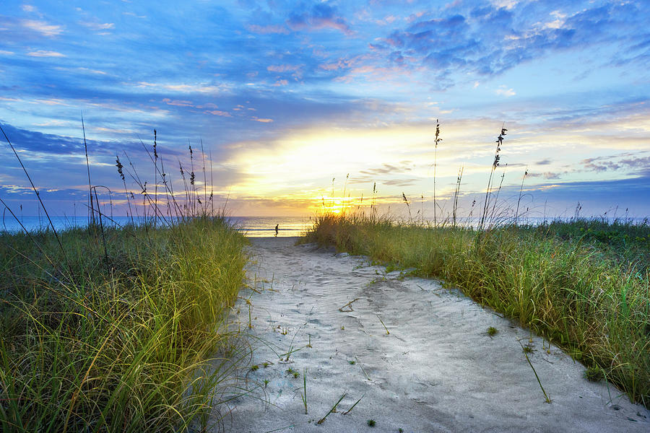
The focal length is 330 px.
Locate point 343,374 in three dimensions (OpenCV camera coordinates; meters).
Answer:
(0.17, 1.42, 3.00)

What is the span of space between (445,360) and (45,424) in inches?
122

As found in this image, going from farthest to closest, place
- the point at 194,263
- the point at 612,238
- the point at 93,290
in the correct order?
the point at 612,238 > the point at 194,263 > the point at 93,290

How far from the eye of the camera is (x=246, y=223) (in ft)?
120

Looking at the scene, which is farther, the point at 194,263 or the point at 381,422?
the point at 194,263

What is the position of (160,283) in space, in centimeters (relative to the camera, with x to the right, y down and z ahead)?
(-170, 69, 345)

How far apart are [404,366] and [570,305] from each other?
1.96m

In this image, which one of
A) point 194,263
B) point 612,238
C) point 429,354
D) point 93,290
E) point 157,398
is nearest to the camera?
point 157,398

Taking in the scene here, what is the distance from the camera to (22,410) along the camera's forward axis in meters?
1.67

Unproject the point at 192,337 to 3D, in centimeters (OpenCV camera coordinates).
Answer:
(-116, 106, 292)

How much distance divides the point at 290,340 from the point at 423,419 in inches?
64.5

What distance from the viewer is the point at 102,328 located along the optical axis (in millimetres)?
2490

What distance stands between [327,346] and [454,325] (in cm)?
156

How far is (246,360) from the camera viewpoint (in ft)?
9.95

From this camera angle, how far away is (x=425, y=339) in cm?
380

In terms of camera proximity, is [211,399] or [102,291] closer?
[211,399]

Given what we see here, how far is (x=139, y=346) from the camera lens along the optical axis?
93.3 inches

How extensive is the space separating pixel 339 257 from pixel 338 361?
5.52 metres

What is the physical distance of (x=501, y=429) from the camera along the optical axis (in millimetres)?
2340

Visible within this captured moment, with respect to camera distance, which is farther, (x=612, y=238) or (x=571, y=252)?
(x=612, y=238)

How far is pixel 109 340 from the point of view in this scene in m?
2.41

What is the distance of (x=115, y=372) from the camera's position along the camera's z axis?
7.19 feet

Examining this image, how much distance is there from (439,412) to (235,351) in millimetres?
1791
